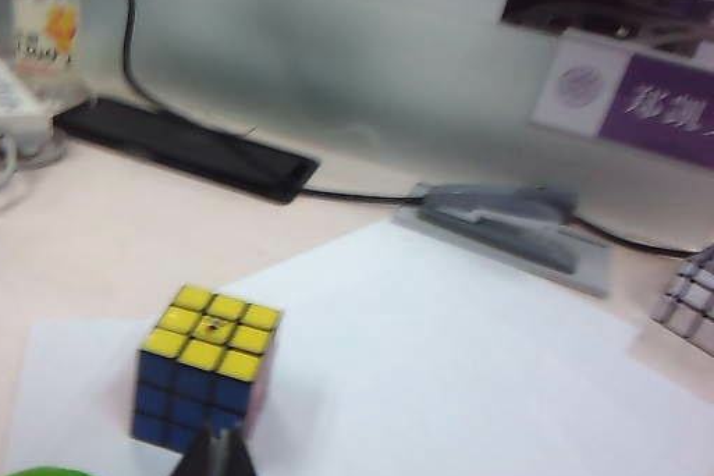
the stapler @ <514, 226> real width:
6.5 cm
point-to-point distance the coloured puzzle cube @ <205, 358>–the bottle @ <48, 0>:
44.5 cm
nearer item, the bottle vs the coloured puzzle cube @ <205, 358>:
the coloured puzzle cube
